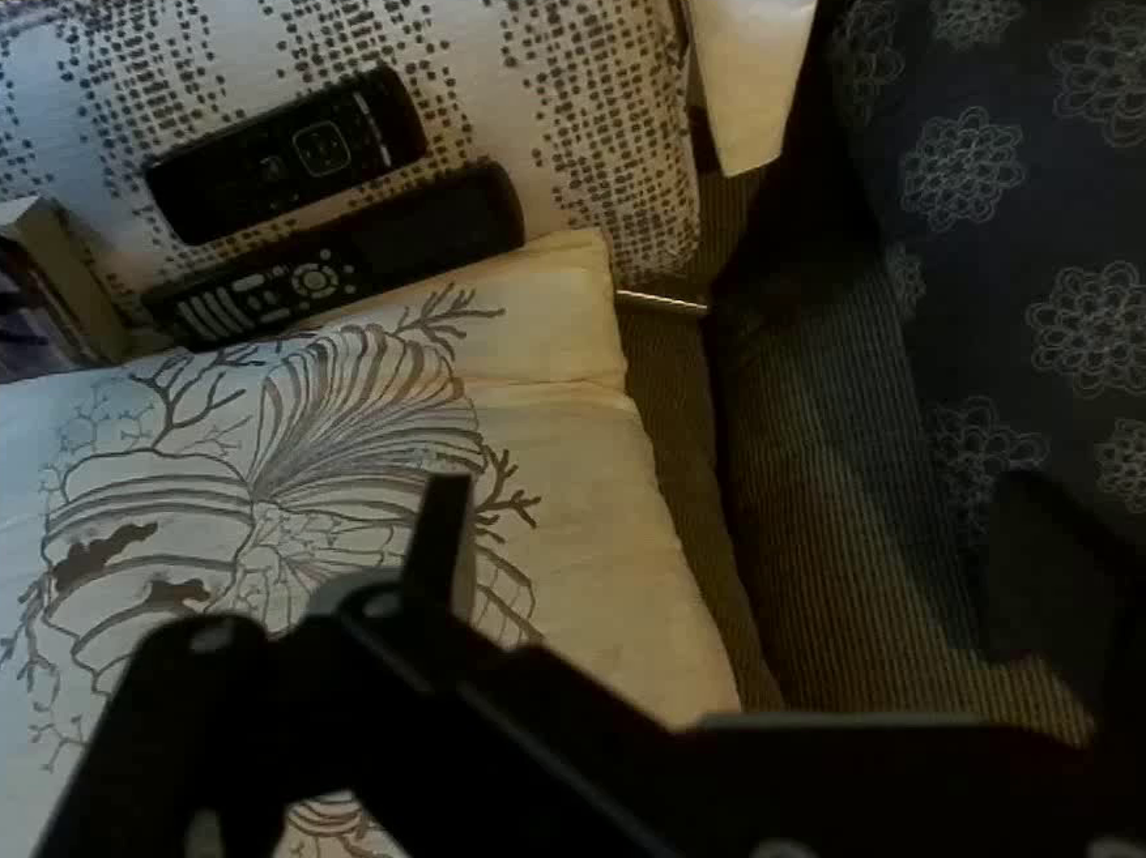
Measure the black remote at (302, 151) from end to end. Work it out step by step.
True size ≈ 15.7 cm
Edges: (161, 210), (413, 107)
Size in pixels = √((413 − 161)² + (210 − 107)²) = 272 px
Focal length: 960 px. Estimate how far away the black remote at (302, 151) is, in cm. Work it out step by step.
Depth = focal length × true size ÷ size in pixels = 960 × 15.7 ÷ 272 = 55.4 cm
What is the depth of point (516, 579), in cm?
49.3
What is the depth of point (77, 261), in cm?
56.4
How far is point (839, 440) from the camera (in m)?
0.685
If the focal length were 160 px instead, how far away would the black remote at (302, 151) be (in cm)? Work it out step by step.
Depth = focal length × true size ÷ size in pixels = 160 × 15.7 ÷ 272 = 9.2 cm
